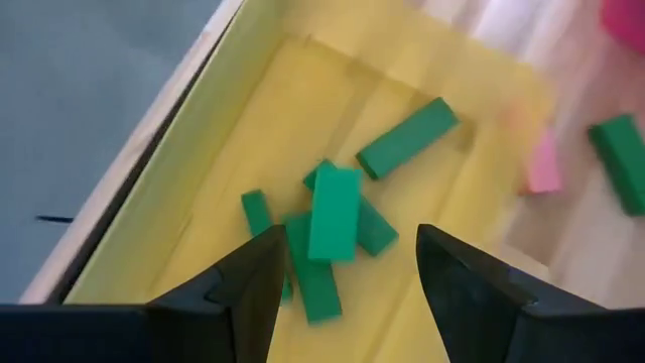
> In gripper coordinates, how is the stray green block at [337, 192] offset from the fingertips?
0.003 meters to the left; 0.021 meters down; 0.099 meters forward.
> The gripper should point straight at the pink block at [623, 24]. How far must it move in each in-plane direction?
0.225 meters to the right; 0.087 meters up.
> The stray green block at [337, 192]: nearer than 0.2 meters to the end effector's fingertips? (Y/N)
Y.
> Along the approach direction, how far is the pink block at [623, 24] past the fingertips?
0.189 meters.
